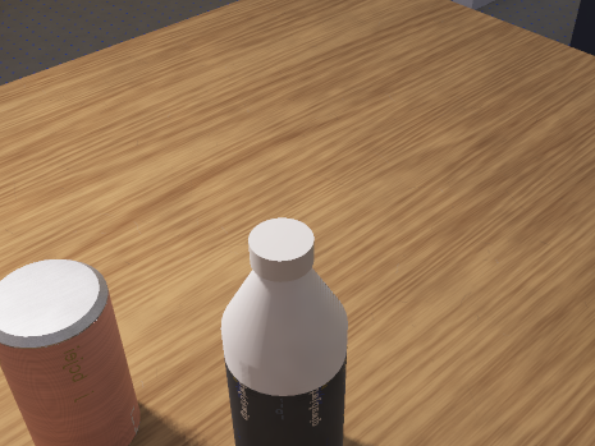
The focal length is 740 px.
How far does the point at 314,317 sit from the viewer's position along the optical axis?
34.7 centimetres

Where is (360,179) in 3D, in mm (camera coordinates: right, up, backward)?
(58, 40, -680)

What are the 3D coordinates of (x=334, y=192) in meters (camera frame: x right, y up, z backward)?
(0.034, 0.028, -0.665)

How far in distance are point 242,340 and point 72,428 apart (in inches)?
5.43

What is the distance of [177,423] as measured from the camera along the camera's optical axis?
18.84 inches

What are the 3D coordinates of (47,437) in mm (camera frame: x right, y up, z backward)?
(-144, -125, -429)

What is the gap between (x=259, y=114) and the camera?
2.524 feet

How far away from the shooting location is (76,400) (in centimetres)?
40.9

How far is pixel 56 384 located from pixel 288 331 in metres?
0.140

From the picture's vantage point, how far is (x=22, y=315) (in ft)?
1.273

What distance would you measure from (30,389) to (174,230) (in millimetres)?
246

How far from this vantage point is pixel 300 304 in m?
0.342

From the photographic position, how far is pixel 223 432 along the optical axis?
0.472 m

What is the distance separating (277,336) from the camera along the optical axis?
1.129 feet

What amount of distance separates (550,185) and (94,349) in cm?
44.7

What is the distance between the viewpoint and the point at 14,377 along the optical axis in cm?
39.8
